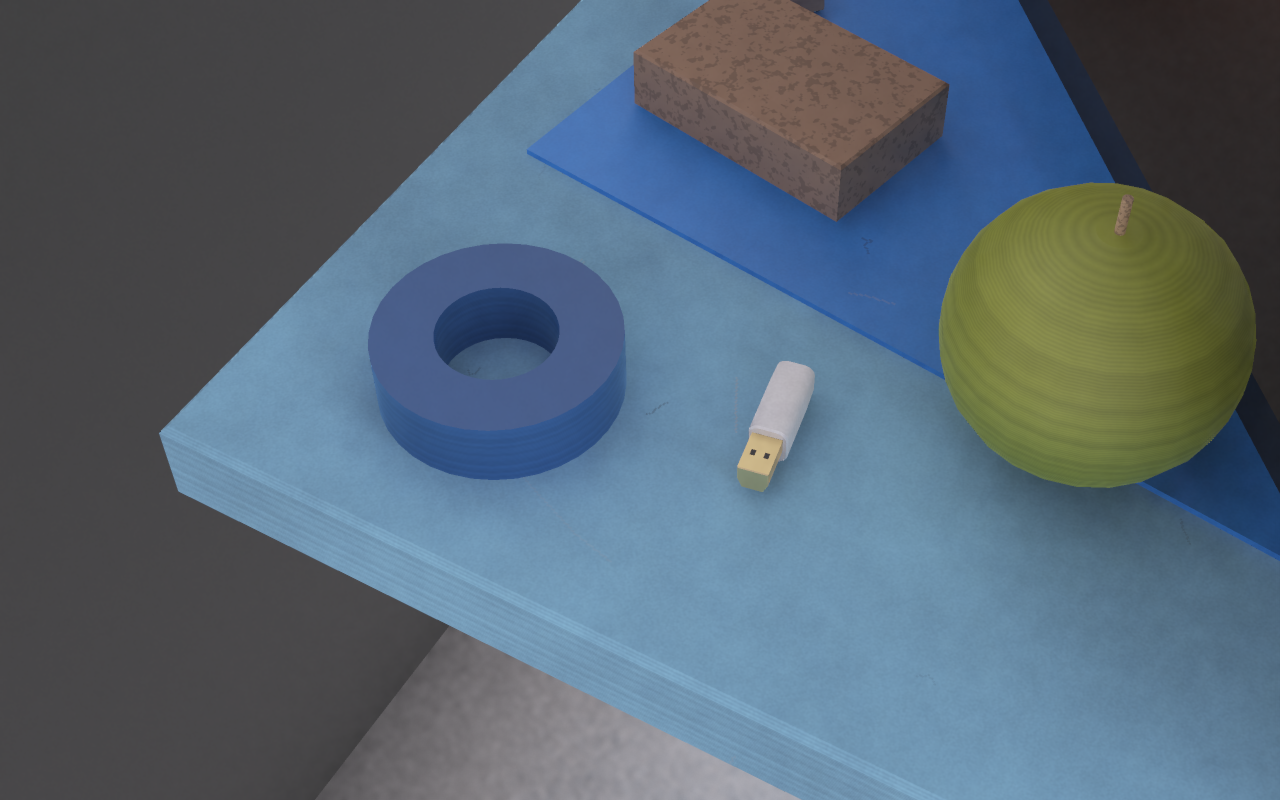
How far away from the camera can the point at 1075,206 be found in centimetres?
41.9

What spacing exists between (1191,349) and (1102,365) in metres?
0.020

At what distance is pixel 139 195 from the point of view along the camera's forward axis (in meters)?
0.963

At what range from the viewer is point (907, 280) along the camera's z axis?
497 millimetres

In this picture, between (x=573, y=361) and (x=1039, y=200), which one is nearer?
(x=1039, y=200)

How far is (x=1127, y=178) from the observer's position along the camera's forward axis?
0.512 metres

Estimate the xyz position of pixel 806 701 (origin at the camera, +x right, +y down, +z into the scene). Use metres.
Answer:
(0.038, 0.068, 0.412)

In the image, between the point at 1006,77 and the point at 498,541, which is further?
the point at 1006,77

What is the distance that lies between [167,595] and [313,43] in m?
0.353

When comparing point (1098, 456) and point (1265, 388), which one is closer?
point (1098, 456)

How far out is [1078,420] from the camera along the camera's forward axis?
1.338 ft

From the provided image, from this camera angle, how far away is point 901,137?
514 millimetres

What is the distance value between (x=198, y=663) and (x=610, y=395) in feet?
2.663

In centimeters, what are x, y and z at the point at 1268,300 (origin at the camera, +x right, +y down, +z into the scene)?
(16.1, -2.5, 46.8)

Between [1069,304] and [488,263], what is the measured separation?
0.155 metres

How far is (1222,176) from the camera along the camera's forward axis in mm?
499

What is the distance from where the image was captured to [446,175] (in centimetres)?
53.0
